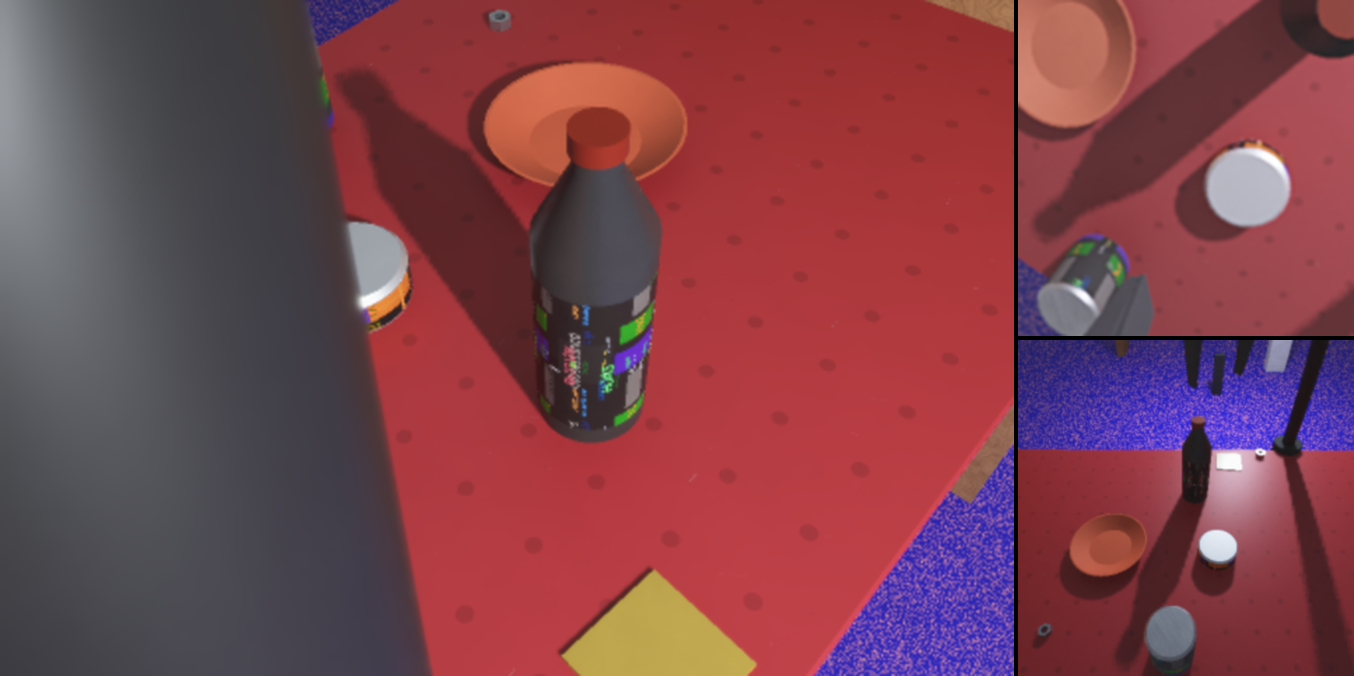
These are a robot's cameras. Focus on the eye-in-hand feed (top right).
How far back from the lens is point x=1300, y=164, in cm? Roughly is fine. Roughly 46 cm
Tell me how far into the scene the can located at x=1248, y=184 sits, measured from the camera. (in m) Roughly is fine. Roughly 0.45 m
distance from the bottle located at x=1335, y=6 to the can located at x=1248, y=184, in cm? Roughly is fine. Roughly 26 cm
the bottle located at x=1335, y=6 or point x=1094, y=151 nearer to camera The bottle located at x=1335, y=6
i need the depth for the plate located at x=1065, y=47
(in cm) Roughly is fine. Roughly 47 cm
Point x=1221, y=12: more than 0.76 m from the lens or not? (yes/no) No
